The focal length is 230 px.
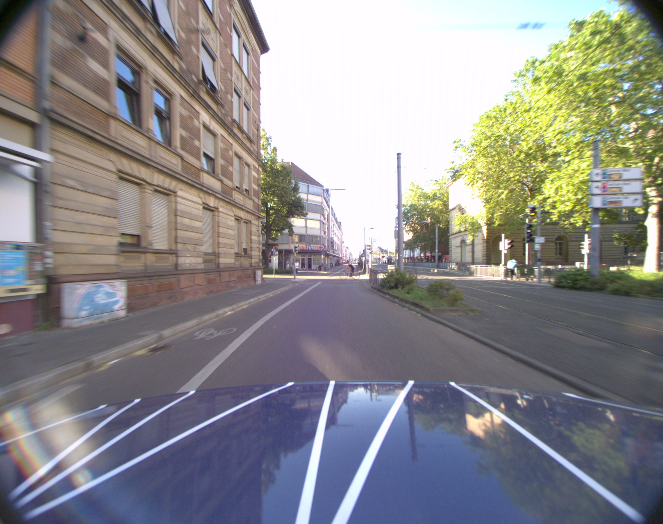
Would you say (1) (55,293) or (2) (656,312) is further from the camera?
(2) (656,312)

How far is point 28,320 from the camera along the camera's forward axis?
15.8 ft

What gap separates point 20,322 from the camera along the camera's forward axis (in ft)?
15.4

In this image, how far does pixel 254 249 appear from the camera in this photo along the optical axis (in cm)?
1541

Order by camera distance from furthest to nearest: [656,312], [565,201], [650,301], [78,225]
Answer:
[565,201]
[650,301]
[656,312]
[78,225]

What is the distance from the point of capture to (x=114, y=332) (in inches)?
213

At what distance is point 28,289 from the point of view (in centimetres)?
458

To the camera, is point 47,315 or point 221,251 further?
point 221,251

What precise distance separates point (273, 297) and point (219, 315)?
4.33 metres

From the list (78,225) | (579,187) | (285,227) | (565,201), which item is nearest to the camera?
(78,225)

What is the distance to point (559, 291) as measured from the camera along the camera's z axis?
1102 cm

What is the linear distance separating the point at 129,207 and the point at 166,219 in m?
1.39

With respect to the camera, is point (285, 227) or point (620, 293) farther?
point (285, 227)

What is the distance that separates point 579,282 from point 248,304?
47.4 ft

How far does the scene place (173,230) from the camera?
871 centimetres

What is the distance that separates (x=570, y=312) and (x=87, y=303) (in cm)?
1326

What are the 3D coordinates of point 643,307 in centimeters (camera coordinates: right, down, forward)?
(1073, 148, 803)

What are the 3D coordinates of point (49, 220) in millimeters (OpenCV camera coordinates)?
(-6292, -980, 5175)

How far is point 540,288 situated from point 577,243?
2726 centimetres

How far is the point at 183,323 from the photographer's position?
20.6 feet

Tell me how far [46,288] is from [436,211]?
52.3 m

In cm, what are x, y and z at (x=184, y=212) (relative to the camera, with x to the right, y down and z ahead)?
(-590, -206, 924)

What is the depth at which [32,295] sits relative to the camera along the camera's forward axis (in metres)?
4.66
